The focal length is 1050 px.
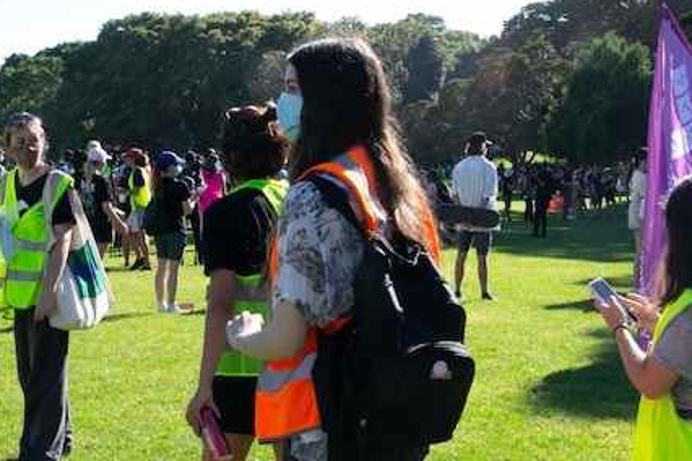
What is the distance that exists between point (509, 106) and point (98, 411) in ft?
139

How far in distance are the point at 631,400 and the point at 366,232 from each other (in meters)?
5.84

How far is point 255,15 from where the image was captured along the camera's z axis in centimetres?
6660

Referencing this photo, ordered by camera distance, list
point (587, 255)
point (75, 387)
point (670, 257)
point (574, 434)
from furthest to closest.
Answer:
1. point (587, 255)
2. point (75, 387)
3. point (574, 434)
4. point (670, 257)

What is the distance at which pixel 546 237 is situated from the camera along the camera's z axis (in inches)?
1033

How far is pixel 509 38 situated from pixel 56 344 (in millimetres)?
64450

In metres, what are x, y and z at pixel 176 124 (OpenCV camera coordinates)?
(-10.49, -6.58, 64.99)

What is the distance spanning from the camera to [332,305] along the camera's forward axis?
2.49 m

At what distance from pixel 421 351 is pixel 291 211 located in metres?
0.47

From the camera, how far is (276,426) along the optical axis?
2566 mm

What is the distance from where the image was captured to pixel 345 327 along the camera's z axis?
2515mm

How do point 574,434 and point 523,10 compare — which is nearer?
point 574,434

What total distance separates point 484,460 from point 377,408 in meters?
4.00

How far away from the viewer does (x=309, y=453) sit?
2554 mm

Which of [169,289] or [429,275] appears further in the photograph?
[169,289]

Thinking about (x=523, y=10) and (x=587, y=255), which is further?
(x=523, y=10)

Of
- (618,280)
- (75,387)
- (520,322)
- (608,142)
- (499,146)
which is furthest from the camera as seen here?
(499,146)

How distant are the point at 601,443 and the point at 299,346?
4.57 meters

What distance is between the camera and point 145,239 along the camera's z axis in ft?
57.5

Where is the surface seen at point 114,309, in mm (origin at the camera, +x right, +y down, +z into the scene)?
(-2793, 952, 12638)

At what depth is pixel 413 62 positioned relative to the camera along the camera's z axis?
73353mm

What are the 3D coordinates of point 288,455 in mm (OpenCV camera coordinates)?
(-146, 571, 2646)

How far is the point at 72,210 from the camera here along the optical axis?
19.0ft
